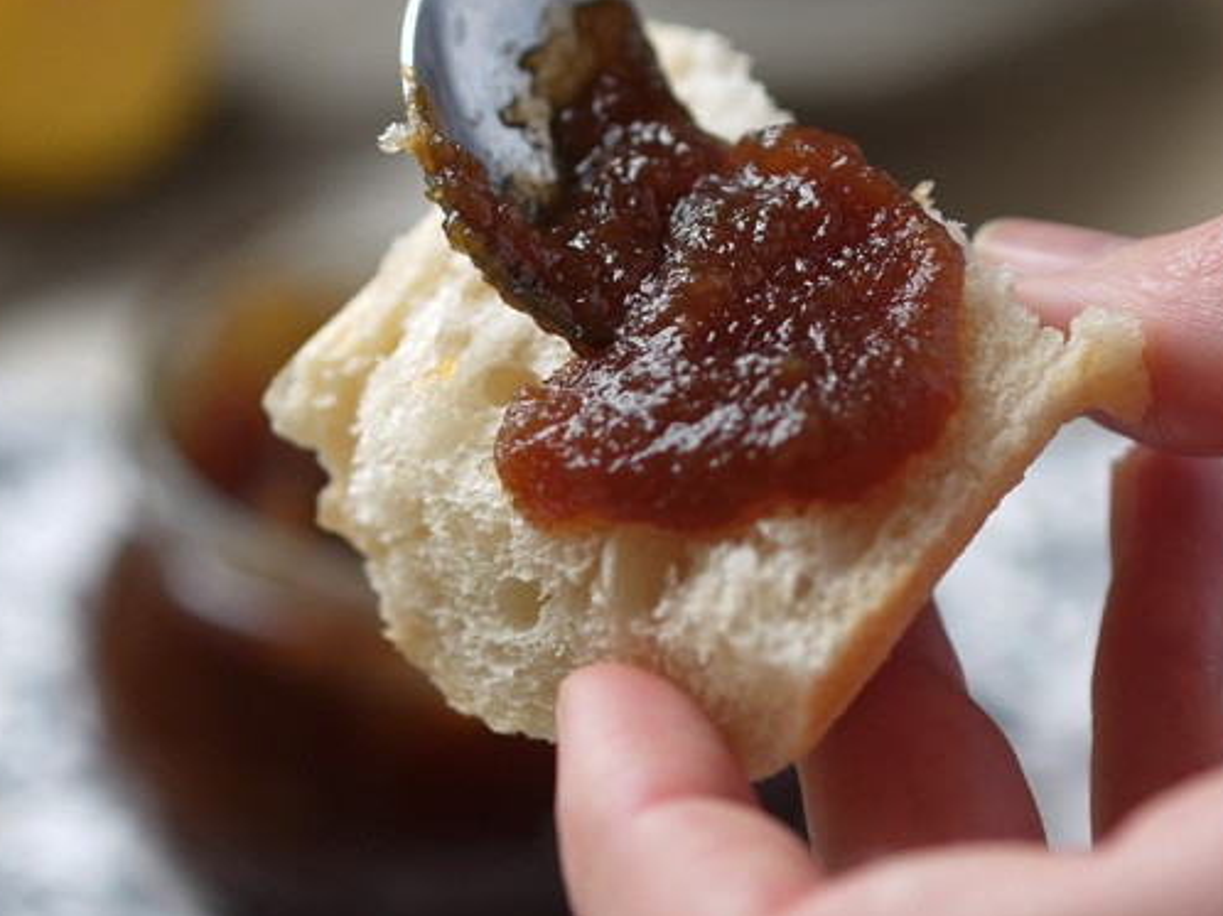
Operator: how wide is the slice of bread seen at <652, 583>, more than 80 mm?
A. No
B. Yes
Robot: A
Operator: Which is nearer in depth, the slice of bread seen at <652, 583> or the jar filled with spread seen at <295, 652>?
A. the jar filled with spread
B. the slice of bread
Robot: B
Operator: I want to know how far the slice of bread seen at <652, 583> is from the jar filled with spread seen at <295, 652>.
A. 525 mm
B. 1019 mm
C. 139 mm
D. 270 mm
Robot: C
